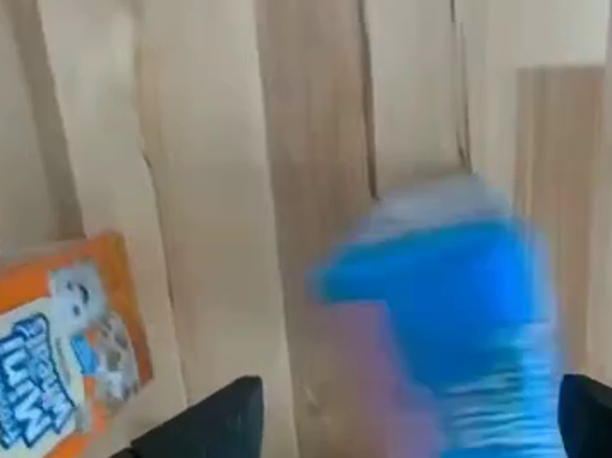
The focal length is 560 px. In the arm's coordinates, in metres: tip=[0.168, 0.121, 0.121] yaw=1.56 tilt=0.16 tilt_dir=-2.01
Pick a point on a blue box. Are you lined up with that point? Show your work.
Blue box: pixel (453, 366)
Where the gripper would land: (427, 363)
Offset right in the image: about 0.006 m
Offset up in the image: about -0.001 m
Image right, in the arm's axes = (cos(yaw), sin(yaw)) = (cos(1.56), sin(1.56)) = (0.011, 1.000)
Image up, in the arm's axes = (-sin(yaw), cos(yaw)) = (-1.000, 0.011)
Move = offset right * image right + offset up * image up = 0.006 * (0.011, 1.000) + (-0.001) * (-1.000, 0.011) = (0.001, 0.006) m
Target = tip + move = (0.168, 0.121) + (0.001, 0.006) = (0.169, 0.127) m
Distance to move = sqrt(0.001^2 + 0.006^2) = 0.006 m
Lined up (within 0.02 m)? 0.006 < 0.02, so yes
